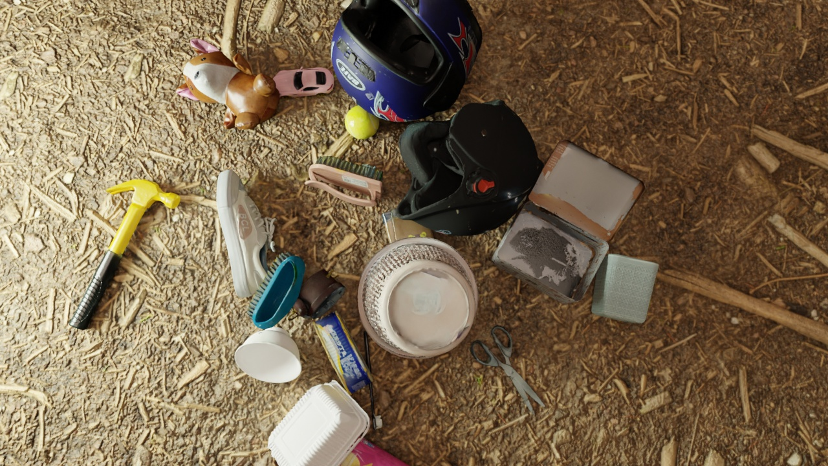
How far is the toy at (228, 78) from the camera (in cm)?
112.8
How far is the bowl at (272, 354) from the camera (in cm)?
106.7
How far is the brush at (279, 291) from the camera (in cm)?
104.2
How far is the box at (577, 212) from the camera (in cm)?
109.6
